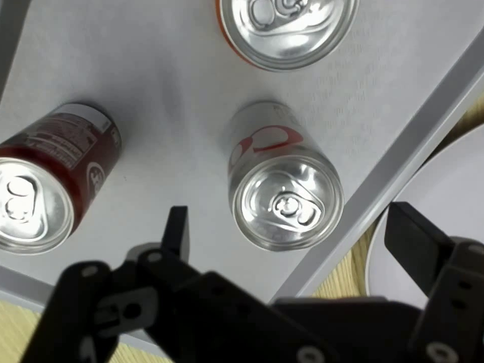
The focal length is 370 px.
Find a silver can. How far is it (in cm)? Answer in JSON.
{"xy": [286, 190], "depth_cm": 17.6}
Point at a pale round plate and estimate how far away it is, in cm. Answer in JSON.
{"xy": [471, 189], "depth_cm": 29.3}
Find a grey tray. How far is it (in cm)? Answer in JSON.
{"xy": [137, 57], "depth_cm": 24.9}
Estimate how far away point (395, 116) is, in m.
0.267
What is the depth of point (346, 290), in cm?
34.0
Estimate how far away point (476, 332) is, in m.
0.073
